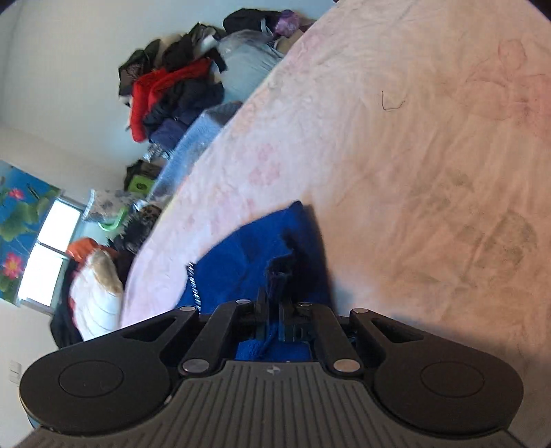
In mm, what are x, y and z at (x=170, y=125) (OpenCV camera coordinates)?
(-580, -589, 1294)

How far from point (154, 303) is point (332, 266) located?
0.33 metres

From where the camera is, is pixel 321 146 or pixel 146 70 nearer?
pixel 321 146

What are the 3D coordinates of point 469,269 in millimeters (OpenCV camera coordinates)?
(82, 17, 83)

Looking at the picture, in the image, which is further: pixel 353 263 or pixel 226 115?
pixel 226 115

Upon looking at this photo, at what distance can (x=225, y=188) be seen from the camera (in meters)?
0.30

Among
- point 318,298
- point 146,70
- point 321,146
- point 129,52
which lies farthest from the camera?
point 129,52

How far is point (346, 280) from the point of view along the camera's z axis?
131 mm

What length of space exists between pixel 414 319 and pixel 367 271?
0.04m

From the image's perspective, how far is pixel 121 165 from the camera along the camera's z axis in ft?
7.91

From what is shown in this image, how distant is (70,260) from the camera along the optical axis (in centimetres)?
75.2

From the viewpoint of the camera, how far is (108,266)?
652mm

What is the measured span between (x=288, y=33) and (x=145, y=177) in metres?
1.72

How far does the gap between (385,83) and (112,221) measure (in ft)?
7.22

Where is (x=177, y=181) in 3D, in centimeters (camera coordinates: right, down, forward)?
(-29.1, -14.8, 73.7)

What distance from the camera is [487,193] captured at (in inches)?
3.31

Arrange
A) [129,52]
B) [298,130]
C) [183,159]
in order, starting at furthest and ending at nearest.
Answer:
[129,52], [183,159], [298,130]

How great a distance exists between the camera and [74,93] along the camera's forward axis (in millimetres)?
1594

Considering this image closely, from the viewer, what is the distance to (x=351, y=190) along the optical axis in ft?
0.49

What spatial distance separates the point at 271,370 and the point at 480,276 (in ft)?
0.29

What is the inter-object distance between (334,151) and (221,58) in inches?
62.14

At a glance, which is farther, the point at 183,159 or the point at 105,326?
the point at 183,159

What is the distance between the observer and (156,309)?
352 millimetres
